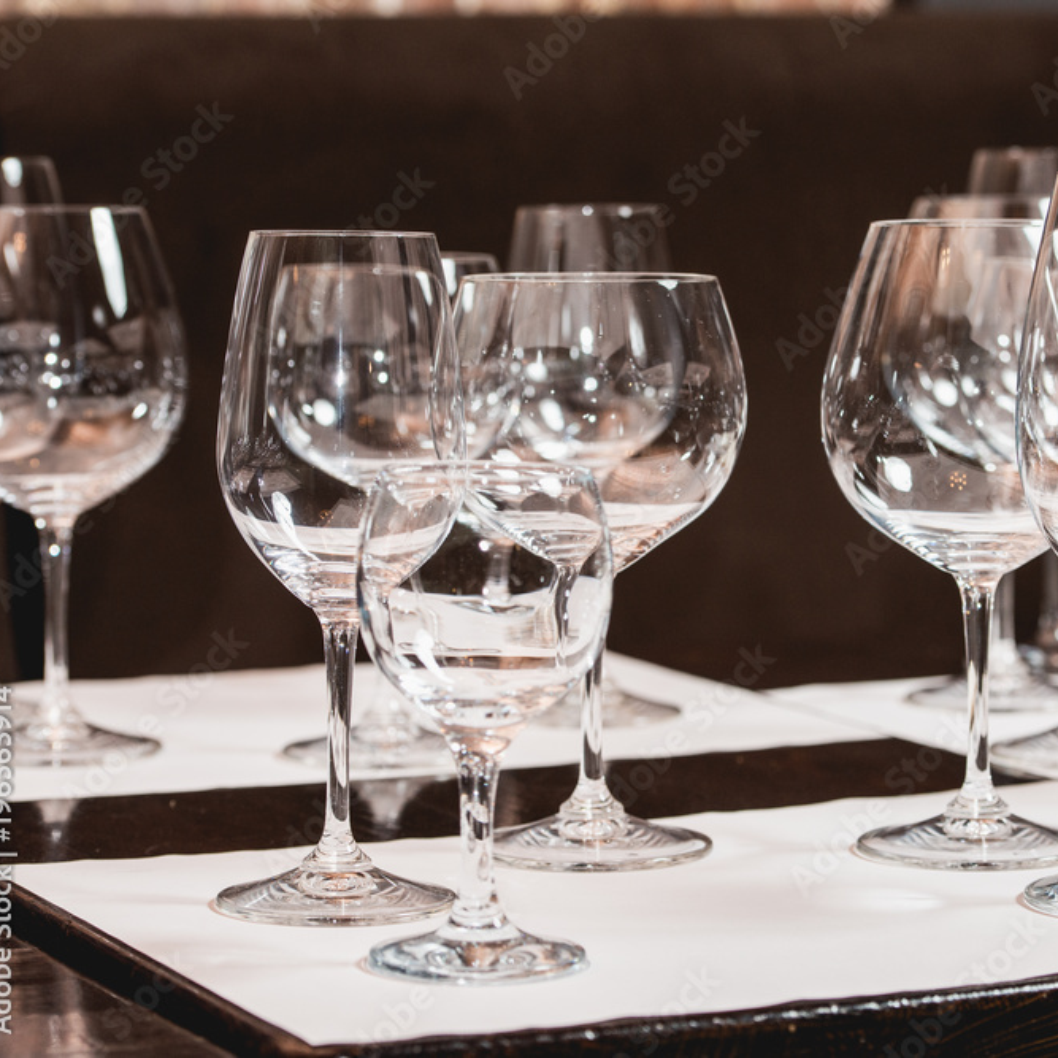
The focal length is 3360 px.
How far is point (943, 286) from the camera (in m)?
1.111
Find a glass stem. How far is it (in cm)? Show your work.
Location: (338, 749)
Edge pixels: (335, 870), (341, 619)
Apparent span = sqrt((341 - 335)**2 + (870 - 619)**2) = 251 px
Real span ~ 7.7 cm
Depth = focal length * real span / apparent span = 3360 * 7.7 / 251 = 103.1 cm
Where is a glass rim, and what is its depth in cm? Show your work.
Location: (592, 278)
Edge pixels: (462, 281), (716, 278)
Apparent span = sqrt((716 - 462)**2 + (281 - 278)**2) = 254 px
Real span ~ 8.3 cm
Depth = focal length * real span / apparent span = 3360 * 8.3 / 254 = 109.8 cm
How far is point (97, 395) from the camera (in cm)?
128.9
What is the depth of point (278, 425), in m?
1.021
